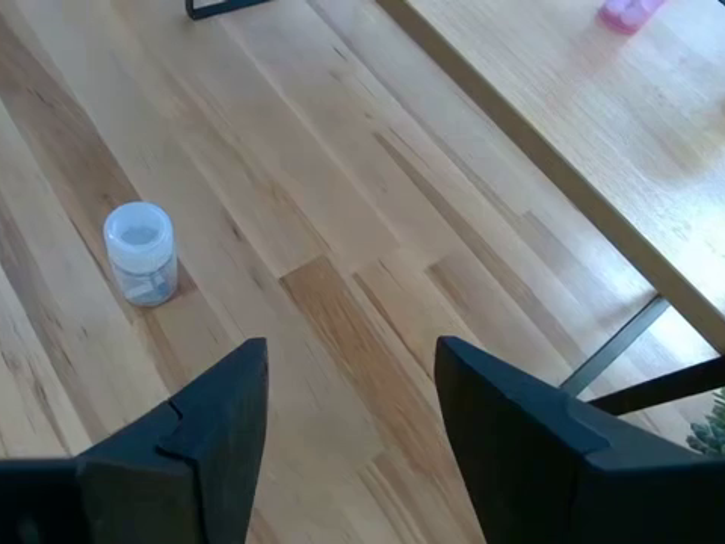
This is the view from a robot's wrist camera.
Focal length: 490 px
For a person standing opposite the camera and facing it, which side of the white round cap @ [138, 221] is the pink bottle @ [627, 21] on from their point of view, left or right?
left
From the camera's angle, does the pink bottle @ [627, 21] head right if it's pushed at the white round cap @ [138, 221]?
no
